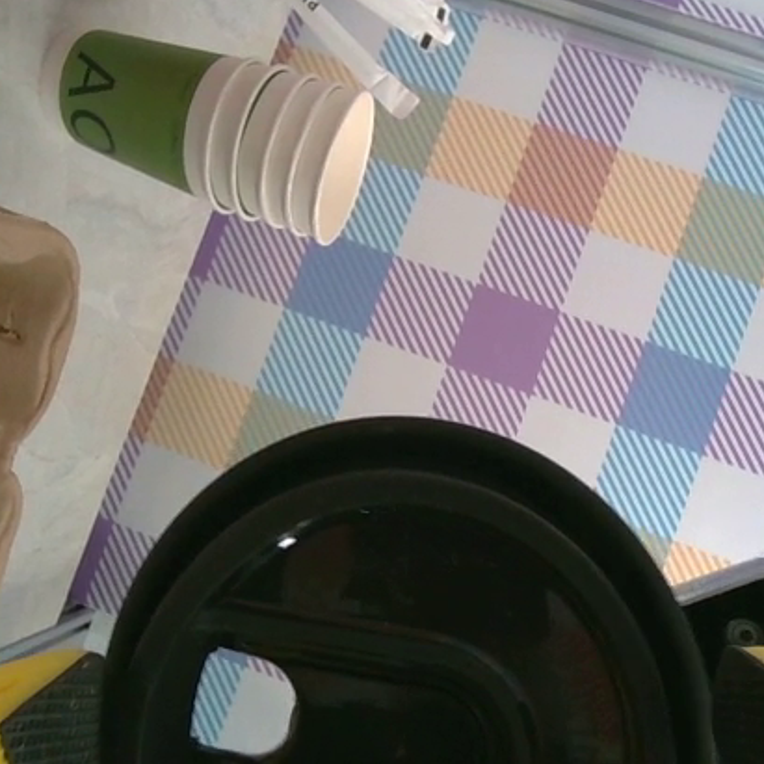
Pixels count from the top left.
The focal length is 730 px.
Operator: Which horizontal and vertical shift centers the end effector on the green cup, in millimetres? A rough figure will do. Just the number. Use signs: + is right and up.
Robot: -146, 51
Operator: In this image, how far are the gripper's fingertips from the black lid seen at (482, 644), in millimetres? A rough figure will do. Just the number.
Robot: 11
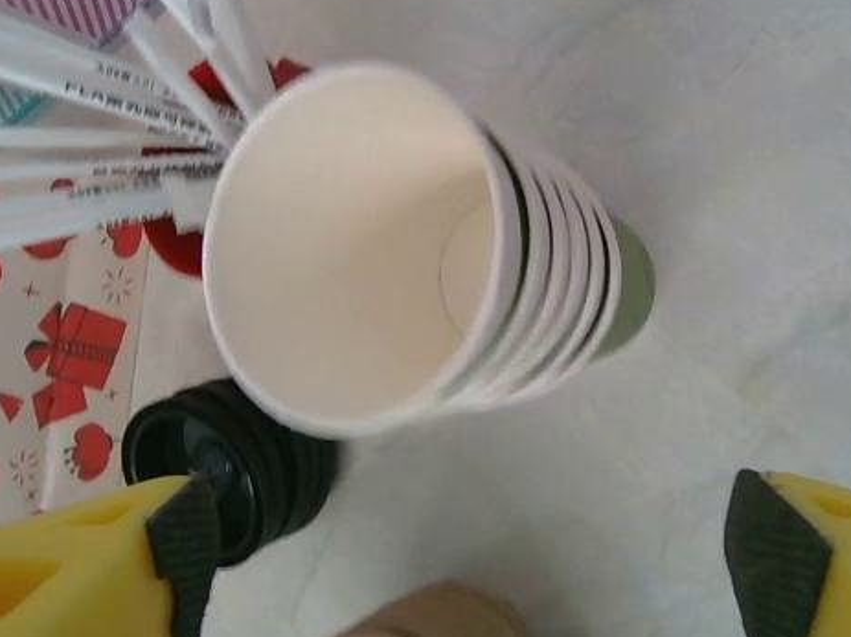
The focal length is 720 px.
Operator: In this image, how far are the gripper's fingertips from the top paper cup seen at (363, 228), in millimetres? A rough figure will do. Just the number.
Robot: 143
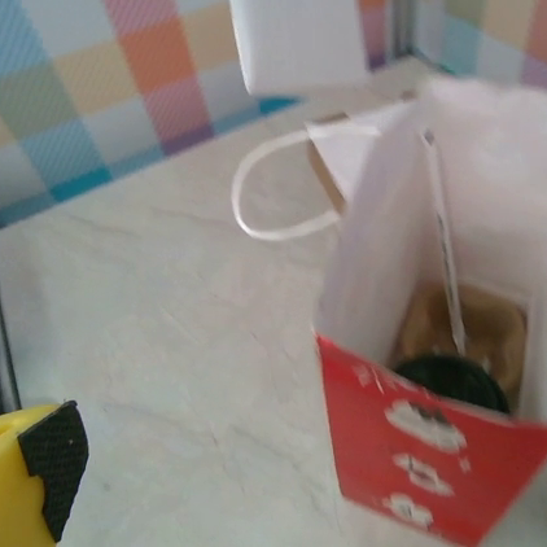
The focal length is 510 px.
Operator: In this image, how far are the gripper's fingertips from the thin white stick seen at (432, 154), in millimetres? A rough figure will do. Just the number.
Robot: 309
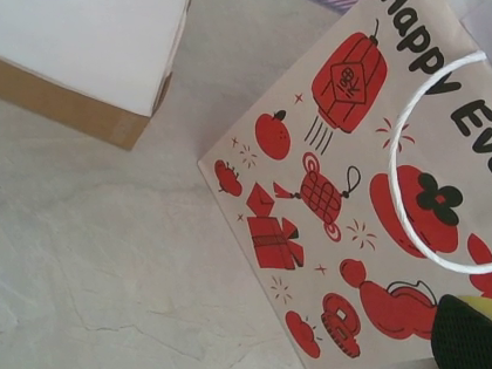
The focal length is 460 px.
Operator: In this image, how far are the gripper's fingertips from the white-topped cardboard box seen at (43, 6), in millimetres? A rough figure will do. Just the number.
Robot: 350
